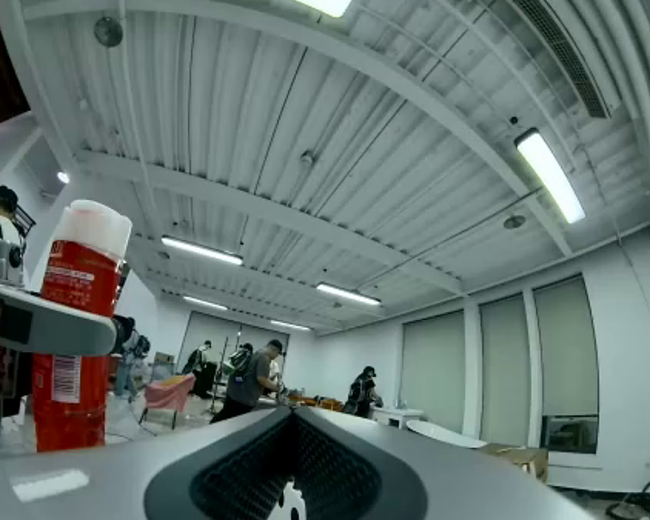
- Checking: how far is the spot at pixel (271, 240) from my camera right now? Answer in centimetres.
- Maybe 308.1 cm.
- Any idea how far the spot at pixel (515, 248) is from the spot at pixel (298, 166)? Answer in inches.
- ~106.9 in
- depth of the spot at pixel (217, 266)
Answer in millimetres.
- Roughly 3945 mm from the viewpoint.
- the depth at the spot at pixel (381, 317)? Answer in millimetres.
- The camera is 4905 mm from the spot at pixel (381, 317).
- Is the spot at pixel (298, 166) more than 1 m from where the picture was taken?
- yes
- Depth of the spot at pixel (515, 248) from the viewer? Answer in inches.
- About 100.4 in.
